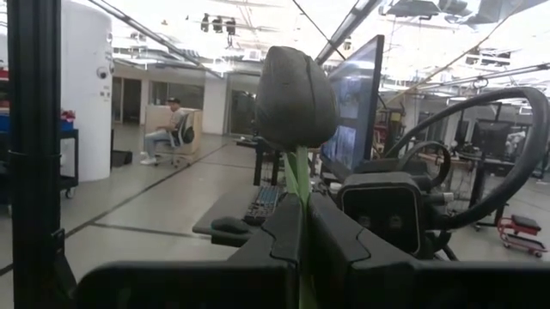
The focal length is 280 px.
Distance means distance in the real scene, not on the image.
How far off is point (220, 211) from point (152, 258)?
1625mm

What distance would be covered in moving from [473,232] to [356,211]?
4.34m

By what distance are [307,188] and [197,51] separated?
5.59 m

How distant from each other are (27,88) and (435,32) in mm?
5181

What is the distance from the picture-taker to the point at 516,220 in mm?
3357

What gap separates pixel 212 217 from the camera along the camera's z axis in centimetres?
94.0

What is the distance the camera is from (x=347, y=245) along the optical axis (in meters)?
0.07

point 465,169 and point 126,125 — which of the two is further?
point 126,125

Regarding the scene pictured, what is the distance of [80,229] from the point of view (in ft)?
8.46

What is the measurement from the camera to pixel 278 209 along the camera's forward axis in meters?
0.09

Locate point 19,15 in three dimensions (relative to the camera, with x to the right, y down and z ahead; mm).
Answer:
(-254, -139, 274)

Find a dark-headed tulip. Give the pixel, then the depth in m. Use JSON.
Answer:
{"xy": [296, 86], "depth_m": 0.108}

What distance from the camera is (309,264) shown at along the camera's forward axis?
0.303 feet

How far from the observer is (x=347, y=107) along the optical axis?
0.90 m

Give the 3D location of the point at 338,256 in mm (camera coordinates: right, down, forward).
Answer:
(15, 24, 66)

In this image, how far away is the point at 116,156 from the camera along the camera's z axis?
15.440ft

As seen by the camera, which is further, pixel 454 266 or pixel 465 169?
pixel 465 169

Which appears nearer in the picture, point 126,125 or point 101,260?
point 101,260
